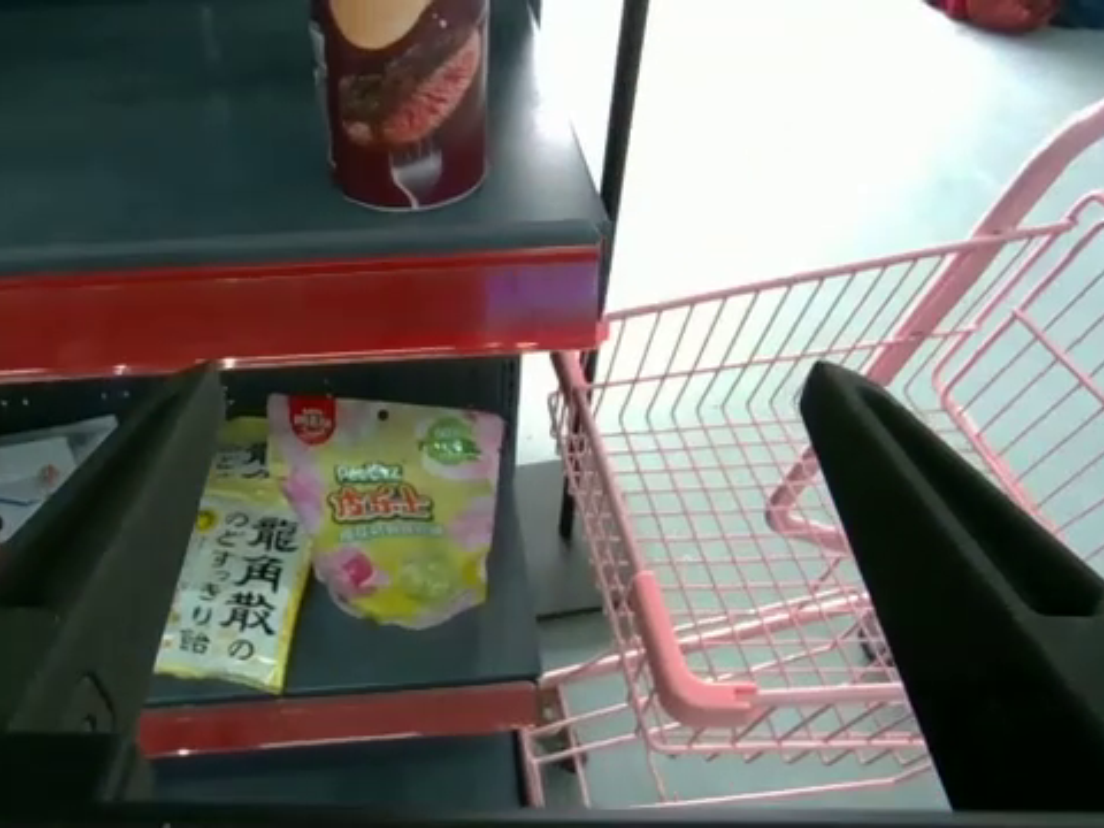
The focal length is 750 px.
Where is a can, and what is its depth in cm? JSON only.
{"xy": [399, 47], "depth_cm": 24.8}
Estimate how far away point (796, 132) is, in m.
2.496
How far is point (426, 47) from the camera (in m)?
0.249
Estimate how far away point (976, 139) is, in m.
2.465
